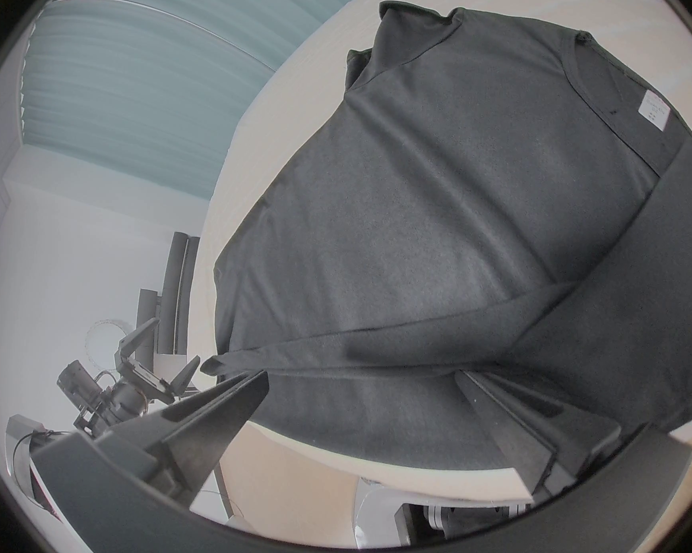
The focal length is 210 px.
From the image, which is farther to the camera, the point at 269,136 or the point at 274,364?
the point at 269,136

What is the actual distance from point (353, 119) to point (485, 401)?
25.0 cm

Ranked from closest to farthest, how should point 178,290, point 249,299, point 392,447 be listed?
point 392,447
point 249,299
point 178,290

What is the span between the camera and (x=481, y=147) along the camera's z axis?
98 mm

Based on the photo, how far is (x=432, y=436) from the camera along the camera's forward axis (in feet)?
0.292

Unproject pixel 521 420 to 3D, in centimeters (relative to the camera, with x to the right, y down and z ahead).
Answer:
(5.4, 4.6, 4.3)

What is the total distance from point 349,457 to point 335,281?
136 mm

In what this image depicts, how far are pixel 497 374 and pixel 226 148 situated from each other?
2154mm

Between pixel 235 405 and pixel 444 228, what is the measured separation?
132mm

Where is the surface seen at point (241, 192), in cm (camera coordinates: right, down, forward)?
(-24.3, -19.1, 42.7)

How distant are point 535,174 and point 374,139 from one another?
0.427ft

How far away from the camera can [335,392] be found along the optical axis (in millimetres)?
138

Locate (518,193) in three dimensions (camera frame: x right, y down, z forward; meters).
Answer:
(0.091, -0.043, 0.083)

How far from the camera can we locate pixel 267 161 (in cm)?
35.1

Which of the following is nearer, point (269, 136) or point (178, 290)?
point (269, 136)

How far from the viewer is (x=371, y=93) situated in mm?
169

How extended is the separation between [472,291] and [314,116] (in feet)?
1.049

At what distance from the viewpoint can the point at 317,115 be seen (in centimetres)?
25.6

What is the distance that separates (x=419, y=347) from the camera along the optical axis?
0.105 metres

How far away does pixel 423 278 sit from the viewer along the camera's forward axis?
11.1cm

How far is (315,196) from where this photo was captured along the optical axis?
0.203 metres

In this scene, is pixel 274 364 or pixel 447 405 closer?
pixel 447 405

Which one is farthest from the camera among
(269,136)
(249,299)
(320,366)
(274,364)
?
(269,136)
